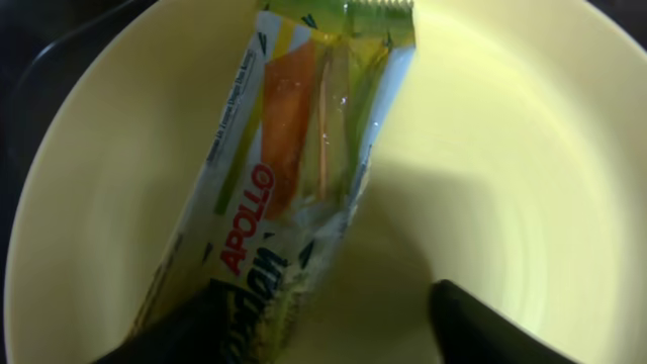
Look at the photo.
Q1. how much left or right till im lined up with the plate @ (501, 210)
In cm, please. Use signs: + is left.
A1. -5.6

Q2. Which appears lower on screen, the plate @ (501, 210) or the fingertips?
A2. the fingertips

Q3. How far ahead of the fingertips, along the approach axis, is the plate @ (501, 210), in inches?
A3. 0.7

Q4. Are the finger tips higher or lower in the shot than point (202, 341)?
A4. higher

